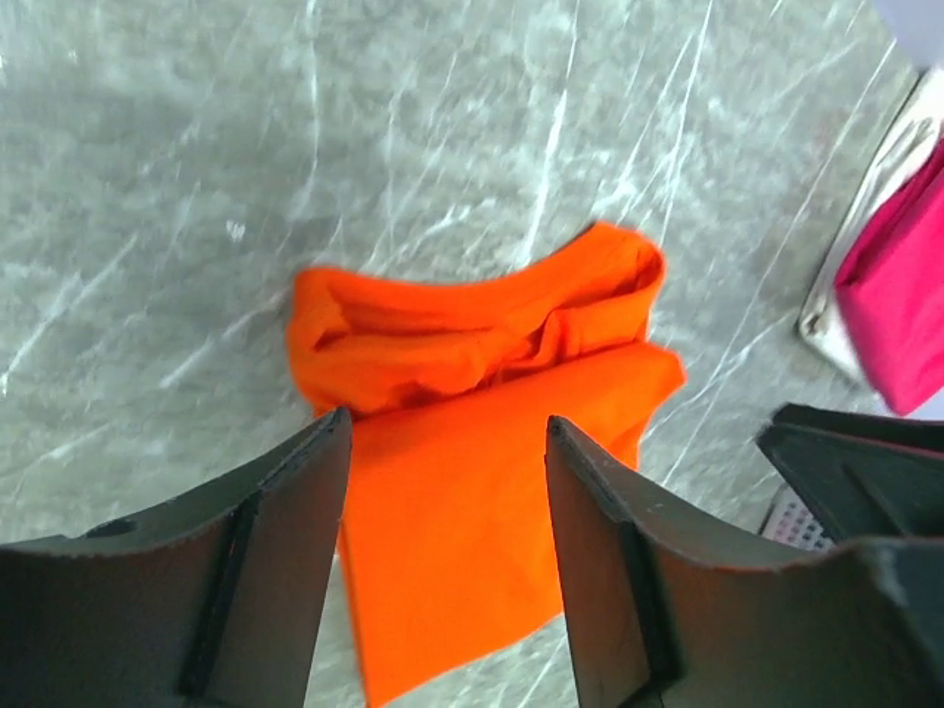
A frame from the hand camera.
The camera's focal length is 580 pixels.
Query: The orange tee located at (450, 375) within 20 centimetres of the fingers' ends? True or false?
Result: true
